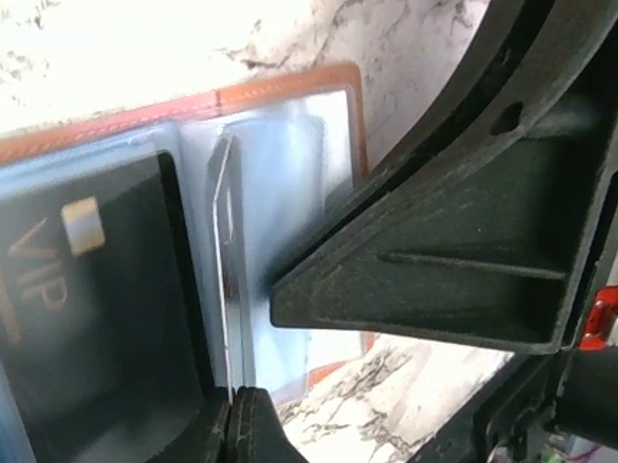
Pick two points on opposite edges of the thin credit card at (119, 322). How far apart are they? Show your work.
Real span ~ 5.2 cm
Edge pixels: (0, 362), (196, 297)
Apparent span = sqrt((196 - 0)**2 + (362 - 297)**2) = 206 px
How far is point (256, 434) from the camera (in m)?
0.11
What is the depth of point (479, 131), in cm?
15.3
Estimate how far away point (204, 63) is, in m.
0.16
